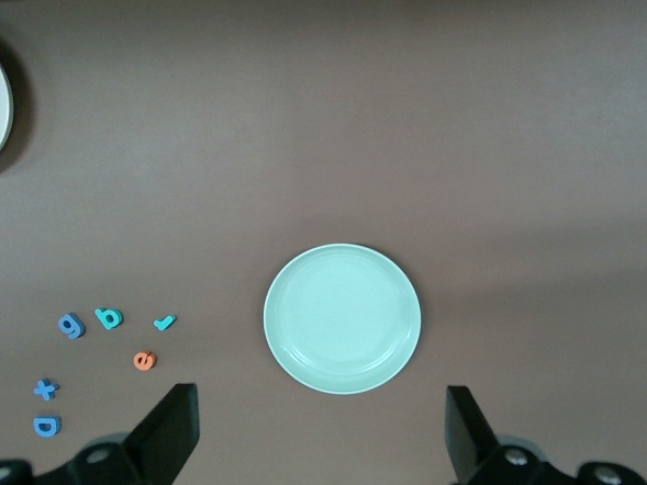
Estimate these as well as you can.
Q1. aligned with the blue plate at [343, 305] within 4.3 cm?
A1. nope

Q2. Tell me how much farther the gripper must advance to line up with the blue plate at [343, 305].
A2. About 15.2 in.

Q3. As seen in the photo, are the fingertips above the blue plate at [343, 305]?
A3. Nope.

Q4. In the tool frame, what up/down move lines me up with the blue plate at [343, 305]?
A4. Down by 2.7 in.

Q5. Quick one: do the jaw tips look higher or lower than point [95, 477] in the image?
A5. Higher.

